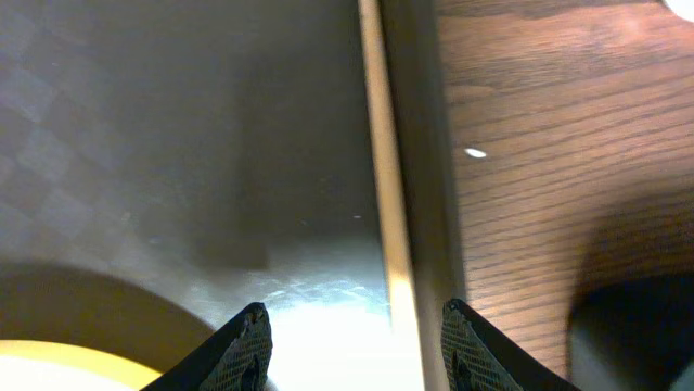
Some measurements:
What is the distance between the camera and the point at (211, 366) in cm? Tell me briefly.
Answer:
It's 6.1 centimetres away.
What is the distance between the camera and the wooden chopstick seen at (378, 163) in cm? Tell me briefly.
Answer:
It's 11.0 centimetres away.
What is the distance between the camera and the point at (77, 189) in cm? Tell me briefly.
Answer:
It's 10.6 centimetres away.
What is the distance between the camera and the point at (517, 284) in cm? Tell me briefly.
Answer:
It's 12.2 centimetres away.
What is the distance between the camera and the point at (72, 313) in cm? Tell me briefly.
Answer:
It's 11.2 centimetres away.
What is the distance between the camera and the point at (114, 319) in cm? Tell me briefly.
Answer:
It's 11.4 centimetres away.
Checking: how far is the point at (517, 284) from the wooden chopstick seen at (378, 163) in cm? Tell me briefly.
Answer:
Straight line: 6.5 centimetres.
